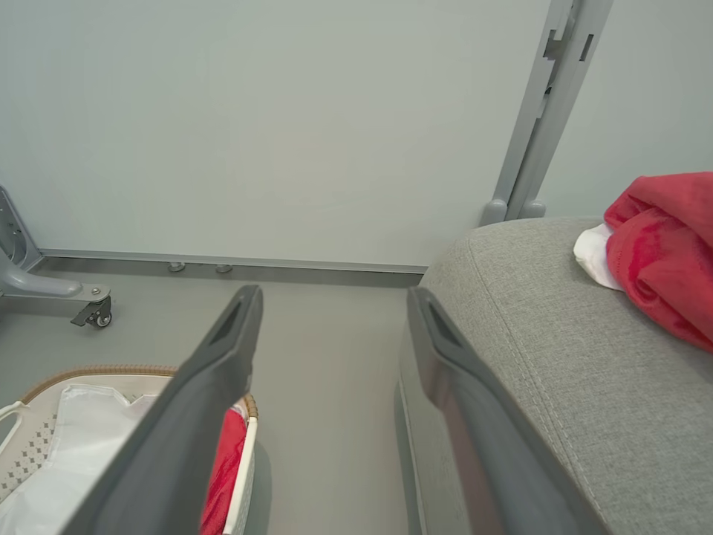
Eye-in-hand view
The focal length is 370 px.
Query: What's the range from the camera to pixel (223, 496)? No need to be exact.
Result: 32 cm.
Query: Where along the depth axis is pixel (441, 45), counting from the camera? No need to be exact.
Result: 53 cm.
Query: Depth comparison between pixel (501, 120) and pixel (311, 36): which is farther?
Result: Pixel (501, 120).
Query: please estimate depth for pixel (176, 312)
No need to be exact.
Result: 71 cm.
